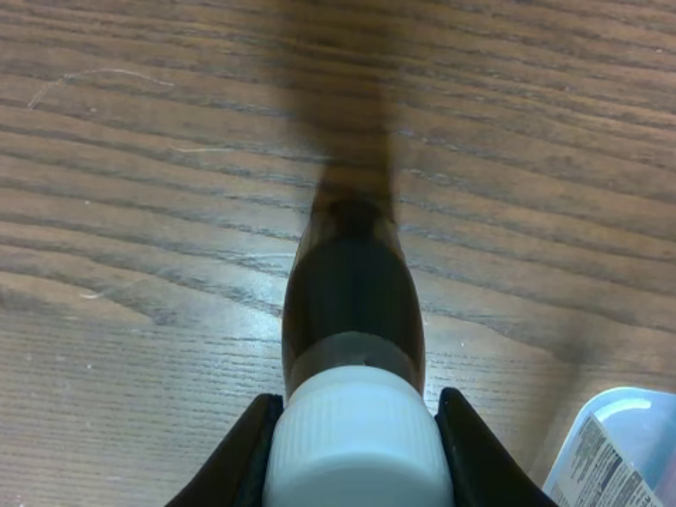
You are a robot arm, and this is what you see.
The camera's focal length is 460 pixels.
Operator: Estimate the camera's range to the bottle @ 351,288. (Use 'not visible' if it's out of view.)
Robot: Approx. 10.9 cm.
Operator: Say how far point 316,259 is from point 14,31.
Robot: Approx. 12.5 cm.
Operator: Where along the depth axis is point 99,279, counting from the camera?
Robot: Approx. 17.6 cm.
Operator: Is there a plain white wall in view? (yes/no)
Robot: No.
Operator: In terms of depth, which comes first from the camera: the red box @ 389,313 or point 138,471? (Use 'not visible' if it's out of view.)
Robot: not visible
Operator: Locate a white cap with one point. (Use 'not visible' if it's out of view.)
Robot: 351,444
